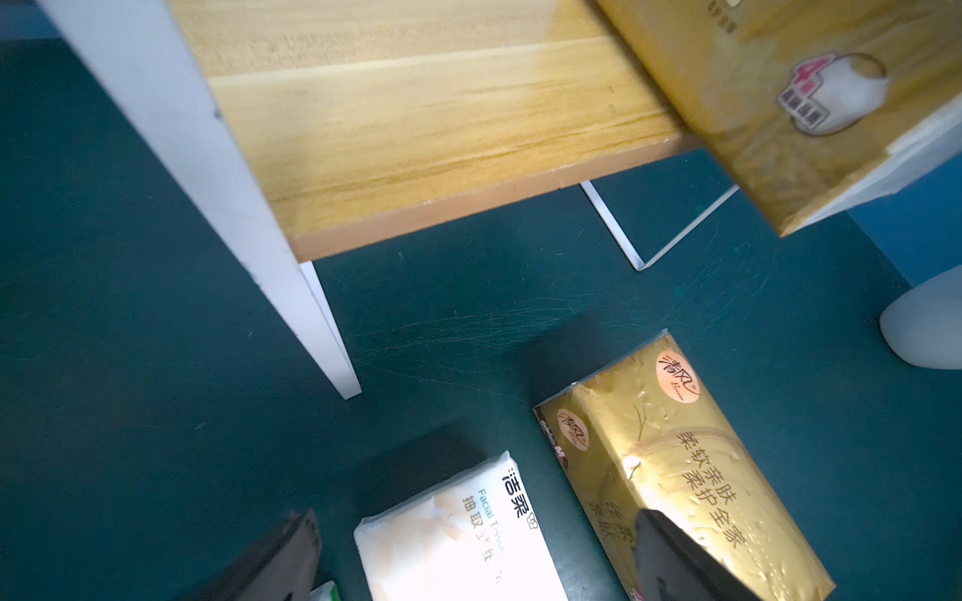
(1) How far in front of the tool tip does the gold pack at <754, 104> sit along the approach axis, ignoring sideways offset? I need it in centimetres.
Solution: 6
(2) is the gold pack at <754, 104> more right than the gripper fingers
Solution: yes
